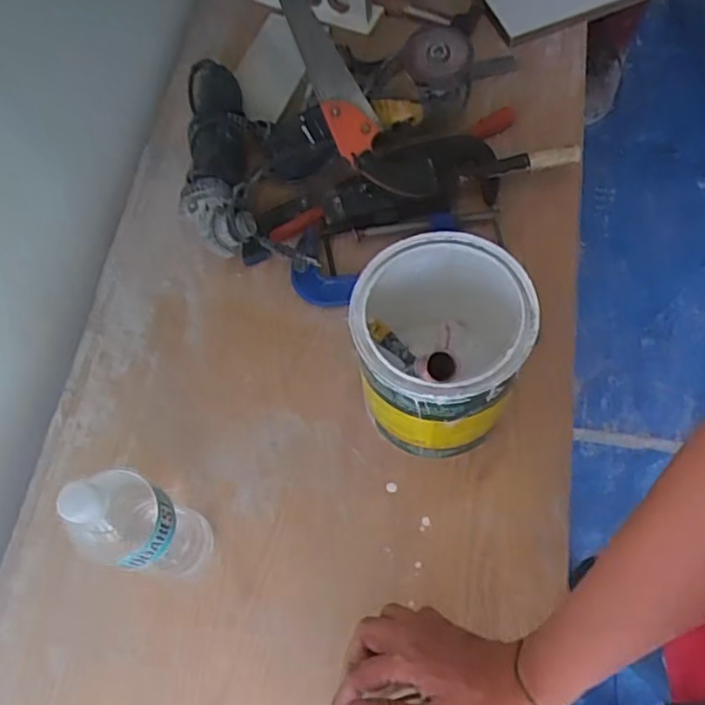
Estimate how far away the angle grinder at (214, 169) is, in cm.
87.7
